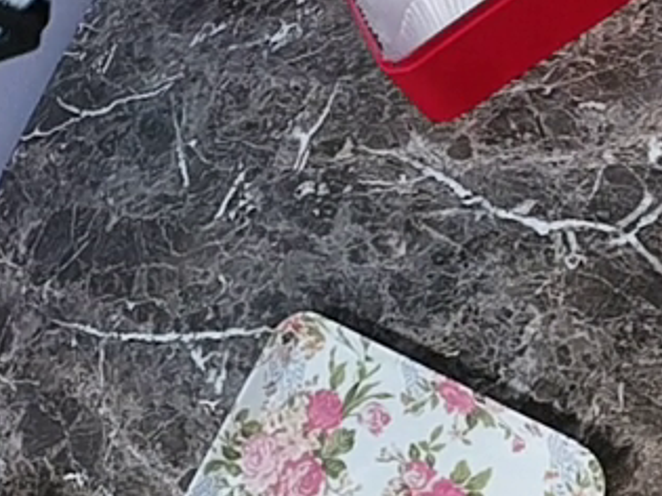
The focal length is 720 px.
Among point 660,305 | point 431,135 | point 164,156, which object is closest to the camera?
point 660,305

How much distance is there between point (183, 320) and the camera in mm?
486

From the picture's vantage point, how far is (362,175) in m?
0.45

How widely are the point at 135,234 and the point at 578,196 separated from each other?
0.35 metres

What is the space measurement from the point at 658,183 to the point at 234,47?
0.39 meters

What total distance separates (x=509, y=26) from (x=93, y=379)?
38.5cm

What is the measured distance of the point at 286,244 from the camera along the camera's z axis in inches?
18.01

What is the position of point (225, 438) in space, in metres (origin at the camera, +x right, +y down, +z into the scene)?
(-0.060, 0.110, 0.403)

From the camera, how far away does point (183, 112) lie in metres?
0.60

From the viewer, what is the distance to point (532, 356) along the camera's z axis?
33.2 cm

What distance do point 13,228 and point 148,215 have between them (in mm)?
237

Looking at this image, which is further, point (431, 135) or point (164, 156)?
point (164, 156)

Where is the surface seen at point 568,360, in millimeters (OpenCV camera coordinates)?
(110, 52, 320)

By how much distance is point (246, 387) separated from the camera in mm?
406

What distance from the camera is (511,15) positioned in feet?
1.20

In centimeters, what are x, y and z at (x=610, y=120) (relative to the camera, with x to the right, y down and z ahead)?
(14.7, -6.7, 35.6)

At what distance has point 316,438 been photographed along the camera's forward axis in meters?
0.38

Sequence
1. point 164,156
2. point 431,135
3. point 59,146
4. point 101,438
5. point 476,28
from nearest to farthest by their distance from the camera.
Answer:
point 476,28
point 431,135
point 101,438
point 164,156
point 59,146

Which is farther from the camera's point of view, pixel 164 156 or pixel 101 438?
pixel 164 156

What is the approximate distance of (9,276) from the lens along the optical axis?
26.57 inches

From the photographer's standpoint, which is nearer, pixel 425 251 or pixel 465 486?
pixel 465 486

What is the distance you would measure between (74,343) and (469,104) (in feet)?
1.18

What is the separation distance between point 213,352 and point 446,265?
0.550 feet
